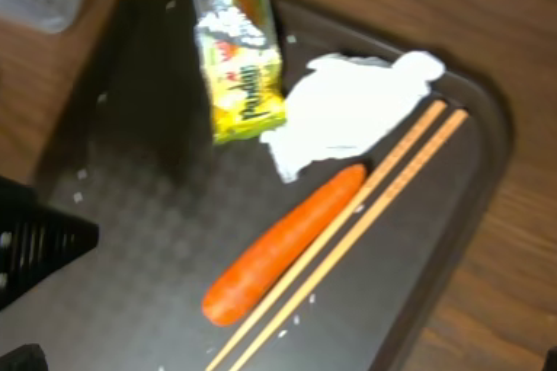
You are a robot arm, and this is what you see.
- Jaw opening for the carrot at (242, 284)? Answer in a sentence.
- To grasp the carrot at (242, 284), the gripper must open about 0.025 metres.
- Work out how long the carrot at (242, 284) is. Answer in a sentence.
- The object referred to as the carrot at (242, 284) is roughly 0.140 metres long.
